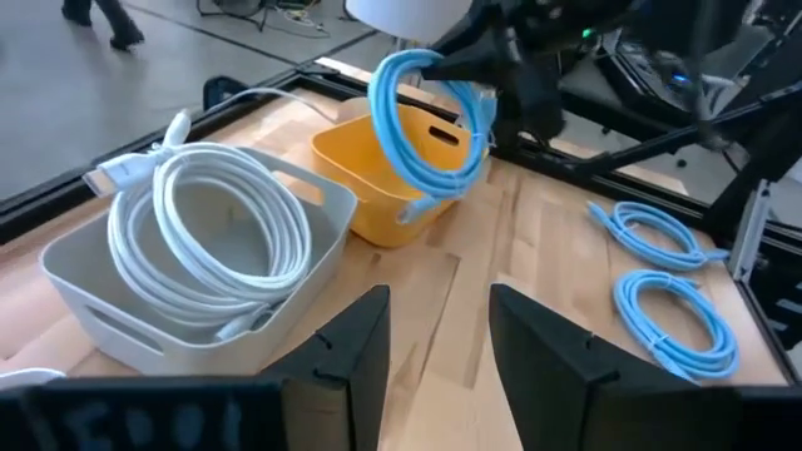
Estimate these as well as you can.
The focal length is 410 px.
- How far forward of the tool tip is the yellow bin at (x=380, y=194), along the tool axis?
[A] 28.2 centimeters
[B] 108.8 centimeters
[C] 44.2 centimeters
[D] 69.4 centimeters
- [A] 28.2 centimeters
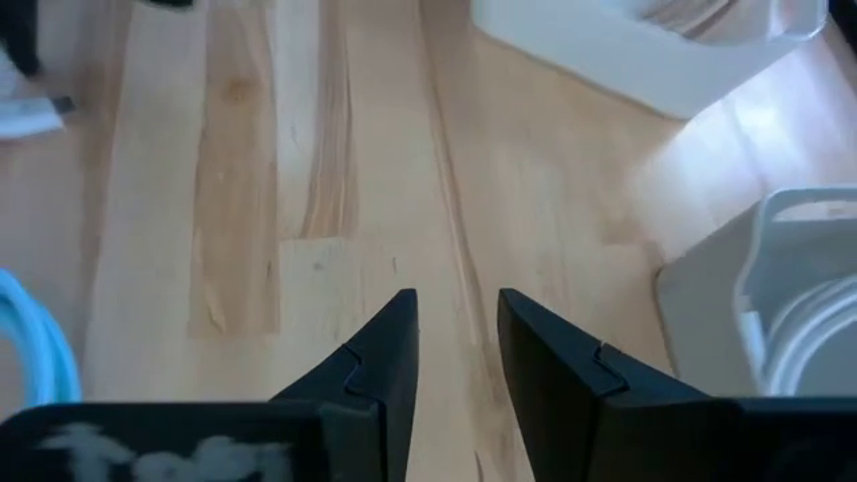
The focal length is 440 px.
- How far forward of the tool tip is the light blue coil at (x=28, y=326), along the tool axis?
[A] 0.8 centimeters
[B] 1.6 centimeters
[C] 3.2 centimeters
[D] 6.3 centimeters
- [D] 6.3 centimeters
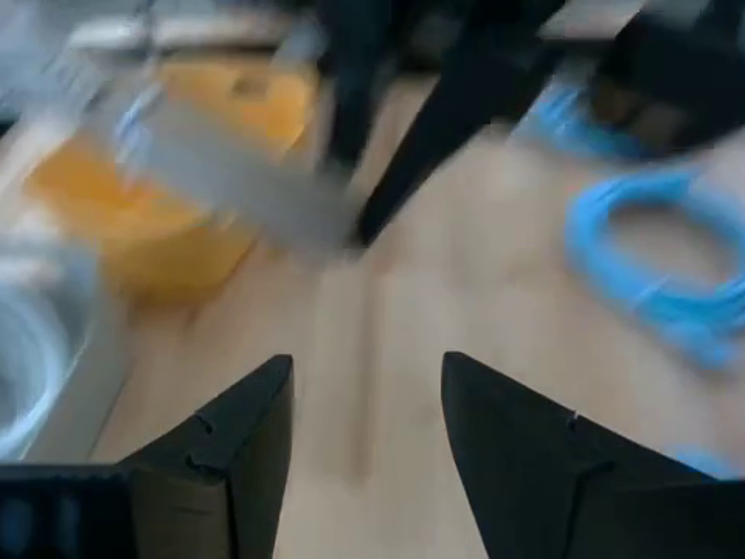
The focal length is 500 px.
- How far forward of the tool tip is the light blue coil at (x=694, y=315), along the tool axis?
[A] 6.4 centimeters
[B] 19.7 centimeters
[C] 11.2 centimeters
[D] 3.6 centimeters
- [B] 19.7 centimeters
